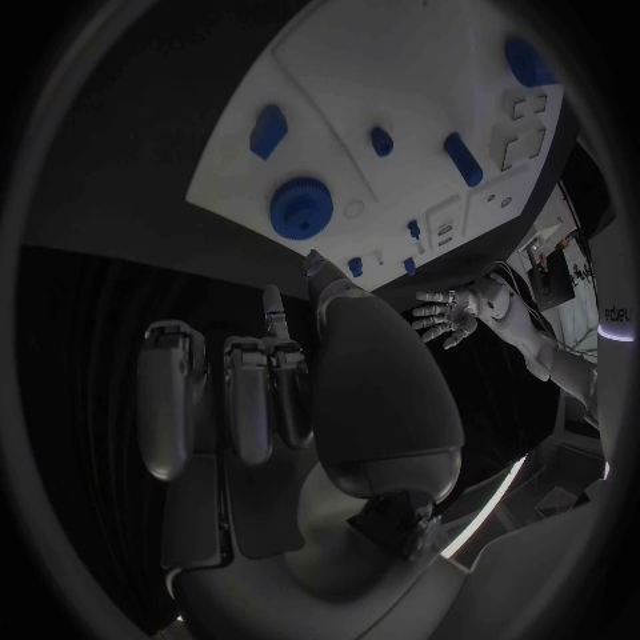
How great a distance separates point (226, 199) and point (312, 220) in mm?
80

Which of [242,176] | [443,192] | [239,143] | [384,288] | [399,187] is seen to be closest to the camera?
[239,143]

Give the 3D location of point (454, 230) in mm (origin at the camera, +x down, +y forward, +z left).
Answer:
(-115, 224, -222)

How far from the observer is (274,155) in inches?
4.37

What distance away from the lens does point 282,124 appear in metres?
0.07

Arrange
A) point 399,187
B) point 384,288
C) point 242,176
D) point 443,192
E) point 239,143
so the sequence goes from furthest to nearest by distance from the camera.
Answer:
point 384,288, point 443,192, point 399,187, point 242,176, point 239,143

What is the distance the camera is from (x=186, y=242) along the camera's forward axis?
15.8cm

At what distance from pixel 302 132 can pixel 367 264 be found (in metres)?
0.22

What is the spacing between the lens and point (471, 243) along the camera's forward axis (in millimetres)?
288

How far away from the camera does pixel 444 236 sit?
9.39 inches

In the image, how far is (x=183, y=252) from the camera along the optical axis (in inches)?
6.67

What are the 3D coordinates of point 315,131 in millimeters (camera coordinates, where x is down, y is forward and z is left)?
(-108, 101, 1)

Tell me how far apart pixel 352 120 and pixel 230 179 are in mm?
98

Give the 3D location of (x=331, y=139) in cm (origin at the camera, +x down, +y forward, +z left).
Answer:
(-10.9, 10.9, -1.1)

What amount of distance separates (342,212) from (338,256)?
0.257ft

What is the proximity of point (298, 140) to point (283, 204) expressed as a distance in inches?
1.81

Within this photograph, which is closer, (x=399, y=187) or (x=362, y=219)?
(x=399, y=187)

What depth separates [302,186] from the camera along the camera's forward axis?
132 mm

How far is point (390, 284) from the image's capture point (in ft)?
1.35

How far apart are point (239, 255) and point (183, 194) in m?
0.10

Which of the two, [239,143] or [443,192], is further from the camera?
[443,192]

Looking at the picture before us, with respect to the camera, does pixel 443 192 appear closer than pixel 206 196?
No

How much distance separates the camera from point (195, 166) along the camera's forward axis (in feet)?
0.33
